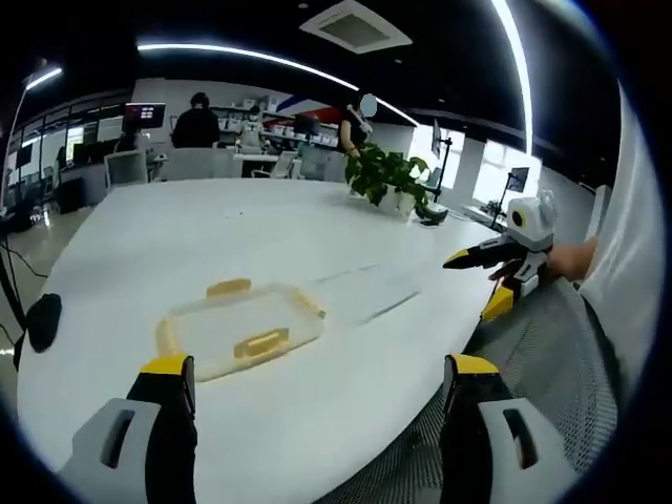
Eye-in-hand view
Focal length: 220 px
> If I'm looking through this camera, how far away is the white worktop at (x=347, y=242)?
About 543 millimeters.
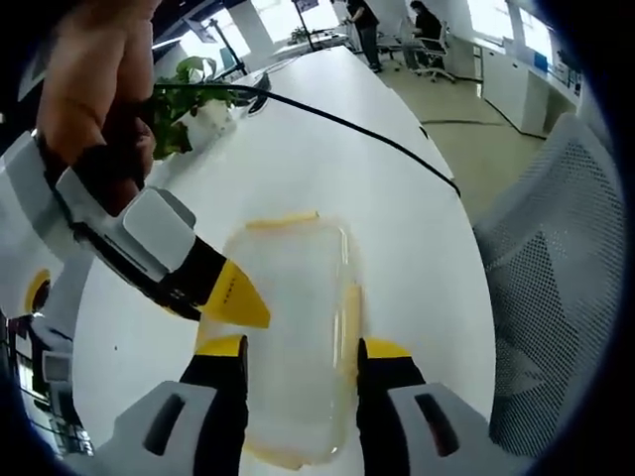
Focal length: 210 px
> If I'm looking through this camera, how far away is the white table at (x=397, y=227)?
About 212 millimeters.
